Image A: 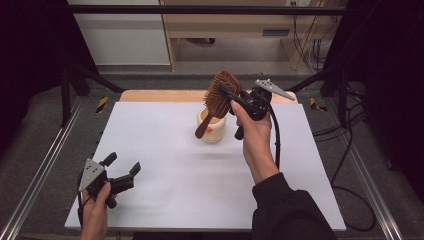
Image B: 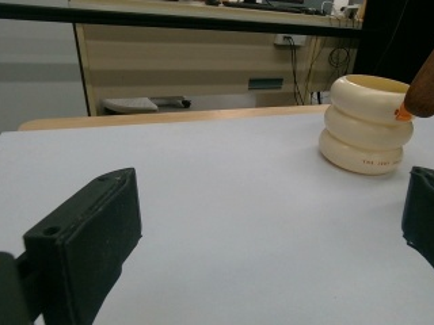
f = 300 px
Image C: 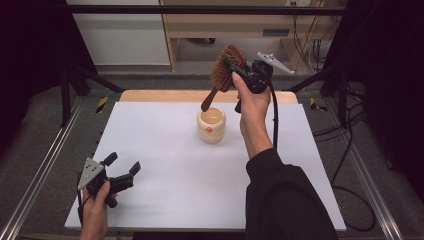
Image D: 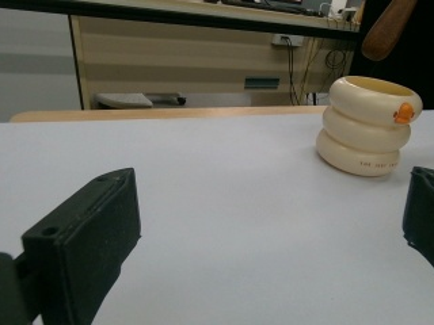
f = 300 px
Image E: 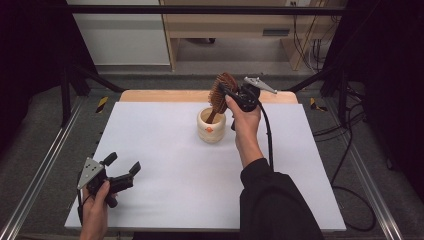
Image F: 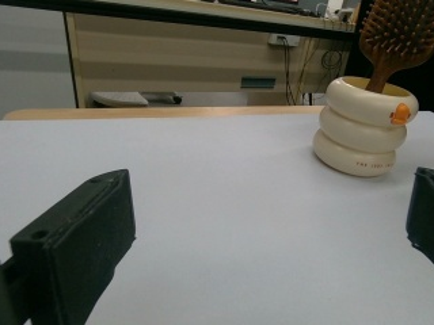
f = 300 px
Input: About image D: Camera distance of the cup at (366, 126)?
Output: The depth of the cup at (366, 126) is 308 mm.
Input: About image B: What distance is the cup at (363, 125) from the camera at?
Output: The distance between the lens and the cup at (363, 125) is 310 mm.
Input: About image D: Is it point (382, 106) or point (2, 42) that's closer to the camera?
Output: Out of point (382, 106) and point (2, 42), closest to the camera is point (382, 106).
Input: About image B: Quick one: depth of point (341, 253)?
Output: Point (341, 253) sits 227 mm from the camera.
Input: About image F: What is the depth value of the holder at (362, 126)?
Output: The scene depth at the holder at (362, 126) is 309 mm.
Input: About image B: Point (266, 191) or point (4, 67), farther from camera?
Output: Checking point (266, 191) against point (4, 67), the farther from the camera turns out to be point (4, 67).
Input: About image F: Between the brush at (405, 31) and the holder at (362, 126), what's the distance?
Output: The holder at (362, 126) lies at a distance from the brush at (405, 31) of about 113 mm.
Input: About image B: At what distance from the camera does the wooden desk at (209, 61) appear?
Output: From where the picture was taken, the wooden desk at (209, 61) is about 1464 mm away.
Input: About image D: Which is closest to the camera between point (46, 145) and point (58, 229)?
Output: Between point (46, 145) and point (58, 229), the one more in the foreground is point (58, 229).
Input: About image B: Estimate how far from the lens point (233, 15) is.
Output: The distance from the camera to point (233, 15) is 1311 mm.
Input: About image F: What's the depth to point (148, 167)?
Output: Looking through the camera, point (148, 167) is about 313 mm away.
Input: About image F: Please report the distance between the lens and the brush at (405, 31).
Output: By my estimate, the brush at (405, 31) is 303 mm from the camera.
